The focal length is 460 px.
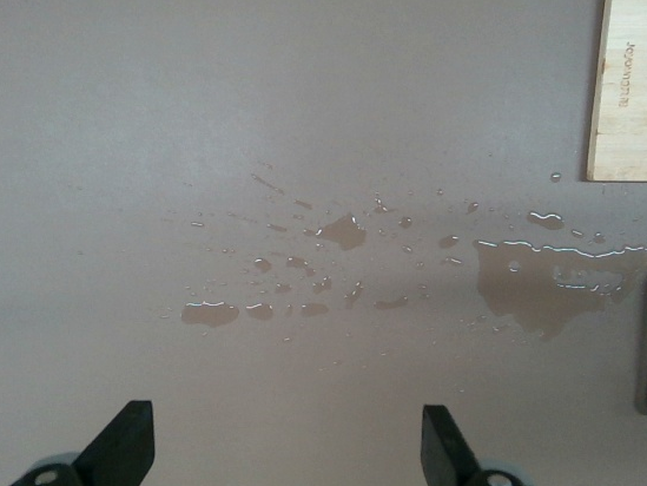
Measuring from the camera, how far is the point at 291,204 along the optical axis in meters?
0.565

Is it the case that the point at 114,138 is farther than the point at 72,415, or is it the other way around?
the point at 72,415

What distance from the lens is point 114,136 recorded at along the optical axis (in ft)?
1.811

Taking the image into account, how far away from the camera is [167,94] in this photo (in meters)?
0.545

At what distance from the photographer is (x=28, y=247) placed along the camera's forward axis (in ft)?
1.876

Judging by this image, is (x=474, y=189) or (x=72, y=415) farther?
(x=72, y=415)

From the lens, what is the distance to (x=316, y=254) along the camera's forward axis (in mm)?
574

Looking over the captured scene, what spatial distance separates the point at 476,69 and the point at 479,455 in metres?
0.501

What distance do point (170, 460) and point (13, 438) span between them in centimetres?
21.8

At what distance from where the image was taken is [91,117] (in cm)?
54.9

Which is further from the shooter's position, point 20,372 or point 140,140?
point 20,372

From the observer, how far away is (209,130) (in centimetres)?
55.1

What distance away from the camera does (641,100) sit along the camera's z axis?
1.757 feet

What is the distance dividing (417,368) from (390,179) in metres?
0.248

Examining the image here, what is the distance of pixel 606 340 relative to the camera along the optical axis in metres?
0.591

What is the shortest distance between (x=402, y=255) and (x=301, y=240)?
128 mm

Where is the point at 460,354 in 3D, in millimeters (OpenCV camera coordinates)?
(178, 146, 594)

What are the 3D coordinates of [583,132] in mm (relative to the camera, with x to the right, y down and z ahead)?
(312, -132, 552)

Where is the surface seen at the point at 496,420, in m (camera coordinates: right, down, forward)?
(0.233, 0.239, 0.607)

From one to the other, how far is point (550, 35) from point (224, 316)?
0.517 m

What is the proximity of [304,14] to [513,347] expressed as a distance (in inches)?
19.09
